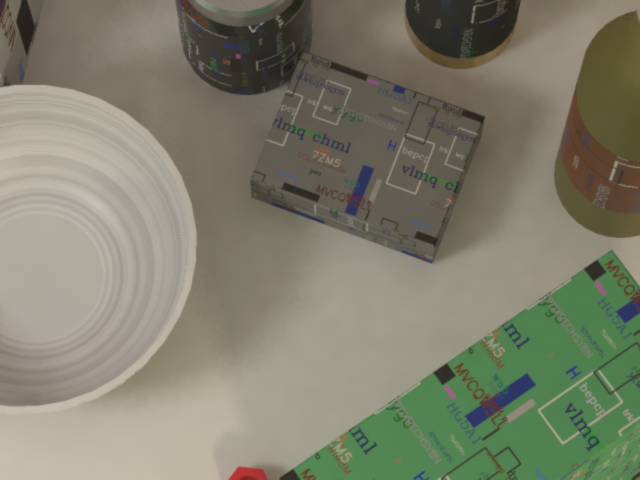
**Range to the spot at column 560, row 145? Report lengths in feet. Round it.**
Judging by eye, the spot at column 560, row 145 is 4 ft from the camera.

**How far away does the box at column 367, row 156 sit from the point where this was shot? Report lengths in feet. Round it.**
Along the camera's viewing axis, the box at column 367, row 156 is 4 ft out.

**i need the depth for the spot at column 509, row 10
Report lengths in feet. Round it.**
Along the camera's viewing axis, the spot at column 509, row 10 is 4 ft out.

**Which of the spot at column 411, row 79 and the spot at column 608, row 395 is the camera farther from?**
Of the two, the spot at column 411, row 79 and the spot at column 608, row 395, the farther is the spot at column 411, row 79.

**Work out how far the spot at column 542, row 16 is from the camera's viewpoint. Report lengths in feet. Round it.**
In camera coordinates, the spot at column 542, row 16 has a depth of 4 ft.

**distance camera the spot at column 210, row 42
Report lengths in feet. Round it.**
In camera coordinates, the spot at column 210, row 42 has a depth of 4 ft.

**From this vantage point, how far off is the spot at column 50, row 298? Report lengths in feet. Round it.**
Relative to the camera, the spot at column 50, row 298 sits at a depth of 4 ft.

